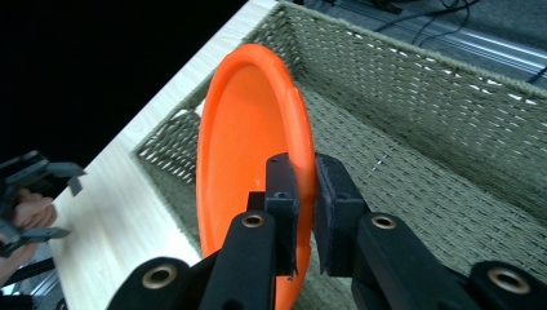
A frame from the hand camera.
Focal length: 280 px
larger camera distance the spot at pixel (350, 128) or the spot at pixel (385, 235):
The spot at pixel (350, 128)
the spot at pixel (364, 173) depth:
329 mm
distance camera to the spot at pixel (110, 224):
455 mm
viewer distance to the spot at pixel (181, 80):
542 mm
